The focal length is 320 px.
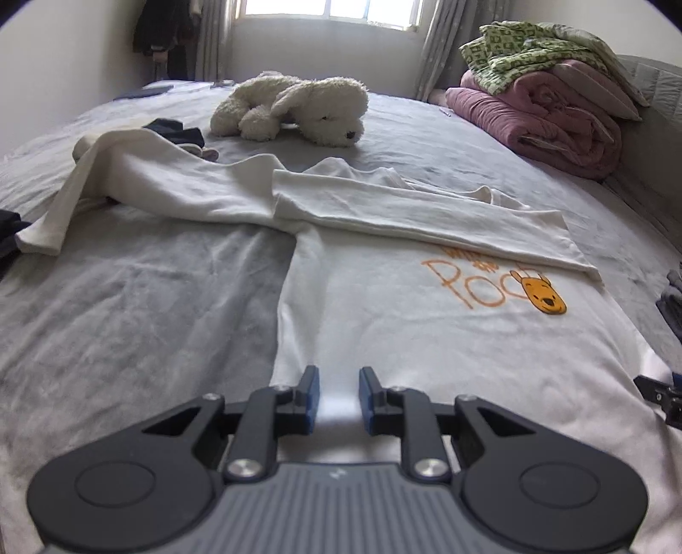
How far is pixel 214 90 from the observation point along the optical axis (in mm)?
966

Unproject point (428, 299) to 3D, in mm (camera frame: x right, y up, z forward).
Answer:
(63, 0, 215)

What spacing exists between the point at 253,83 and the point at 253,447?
62.2cm

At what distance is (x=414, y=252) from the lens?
0.828 feet

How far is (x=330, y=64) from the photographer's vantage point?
186.7cm

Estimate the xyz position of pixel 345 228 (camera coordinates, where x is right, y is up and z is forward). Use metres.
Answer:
(0.007, 0.059, 0.257)

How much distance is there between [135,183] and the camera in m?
0.236

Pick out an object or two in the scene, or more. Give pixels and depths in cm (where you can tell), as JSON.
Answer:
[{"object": "green blanket", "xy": [533, 47]}, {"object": "white plush dog", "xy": [299, 107], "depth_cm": 42.3}, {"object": "white long-sleeved shirt", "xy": [384, 324], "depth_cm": 19.2}]

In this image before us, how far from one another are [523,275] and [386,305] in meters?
0.153

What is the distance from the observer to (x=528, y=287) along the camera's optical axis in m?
0.245

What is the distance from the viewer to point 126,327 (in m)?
0.161

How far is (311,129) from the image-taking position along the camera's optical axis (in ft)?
1.474

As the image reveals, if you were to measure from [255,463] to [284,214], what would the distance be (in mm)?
212

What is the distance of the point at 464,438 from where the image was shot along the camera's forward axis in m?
0.079

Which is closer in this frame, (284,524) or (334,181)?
(284,524)

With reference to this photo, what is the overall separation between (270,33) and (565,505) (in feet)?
8.666

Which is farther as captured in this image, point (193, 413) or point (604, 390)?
point (604, 390)

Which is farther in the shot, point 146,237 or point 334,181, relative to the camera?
point 334,181
